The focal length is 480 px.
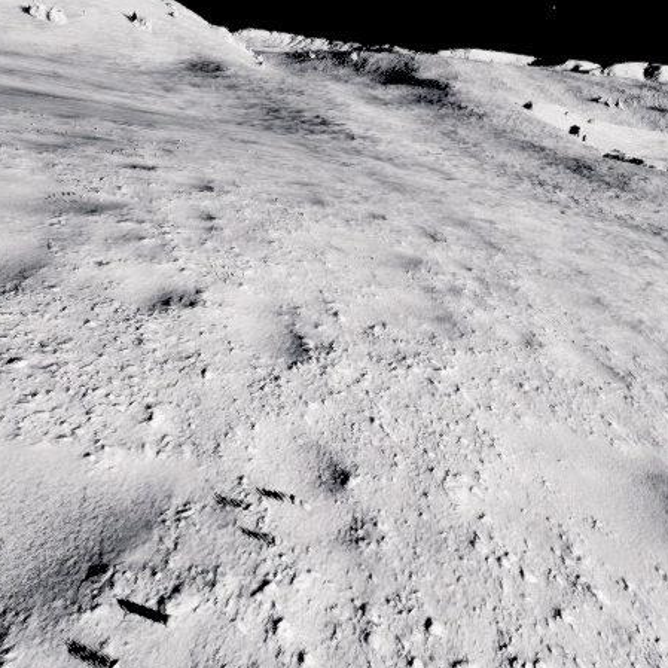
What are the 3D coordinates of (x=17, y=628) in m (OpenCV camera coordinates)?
(-1.13, 1.05, 1.54)

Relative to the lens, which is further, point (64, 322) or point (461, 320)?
point (461, 320)

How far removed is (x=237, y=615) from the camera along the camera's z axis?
187 centimetres

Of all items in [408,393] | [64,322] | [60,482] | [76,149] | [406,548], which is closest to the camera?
[60,482]

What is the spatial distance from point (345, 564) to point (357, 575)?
72mm

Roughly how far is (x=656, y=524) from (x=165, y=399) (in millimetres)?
3477

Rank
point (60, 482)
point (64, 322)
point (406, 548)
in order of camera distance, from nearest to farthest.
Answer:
point (60, 482) < point (406, 548) < point (64, 322)

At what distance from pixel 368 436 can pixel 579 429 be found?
87.7 inches

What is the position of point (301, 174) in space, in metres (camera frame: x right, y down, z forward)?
(-0.79, -3.61, 11.11)

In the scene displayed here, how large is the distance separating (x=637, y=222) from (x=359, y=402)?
4594 cm

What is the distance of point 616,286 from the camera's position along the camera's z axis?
36.2ft

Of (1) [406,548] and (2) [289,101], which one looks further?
(2) [289,101]

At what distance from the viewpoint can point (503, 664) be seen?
6.92 feet

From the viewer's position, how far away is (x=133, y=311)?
3506 millimetres

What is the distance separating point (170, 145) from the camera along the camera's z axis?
32.4 feet

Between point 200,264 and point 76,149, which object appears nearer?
point 200,264

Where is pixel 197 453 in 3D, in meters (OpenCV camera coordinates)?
(-0.76, 0.66, 2.54)

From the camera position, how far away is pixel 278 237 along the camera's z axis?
602 cm

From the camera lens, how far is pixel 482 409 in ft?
13.2

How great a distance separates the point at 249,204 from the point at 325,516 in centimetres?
533

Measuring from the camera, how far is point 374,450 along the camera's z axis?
3091 mm

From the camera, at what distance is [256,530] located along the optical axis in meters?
2.25

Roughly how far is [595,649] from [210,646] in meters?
1.90
